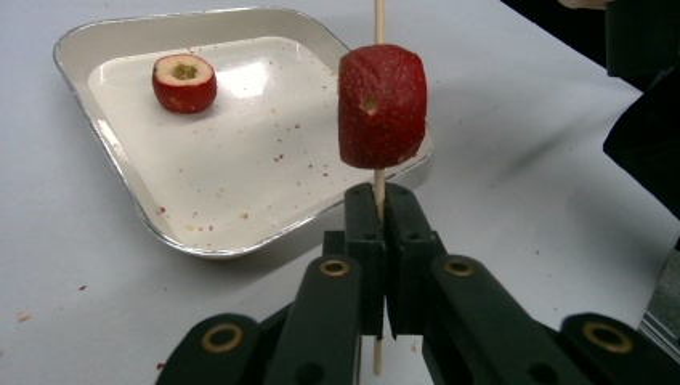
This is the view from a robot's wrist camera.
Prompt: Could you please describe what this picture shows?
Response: A dark gripper holds a thin wooden stick with a red, fruit-like piece on it, while a similar piece with a pale top sits in a shallow whitish tray on a light-coloured table scattered with crumbs.

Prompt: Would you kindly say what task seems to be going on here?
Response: Skewering pieces of red fruit

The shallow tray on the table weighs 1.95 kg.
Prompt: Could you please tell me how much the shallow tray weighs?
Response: 1.95 kg

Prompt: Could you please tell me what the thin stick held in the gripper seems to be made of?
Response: Wood or bamboo

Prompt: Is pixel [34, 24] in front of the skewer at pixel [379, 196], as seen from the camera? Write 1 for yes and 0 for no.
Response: 0

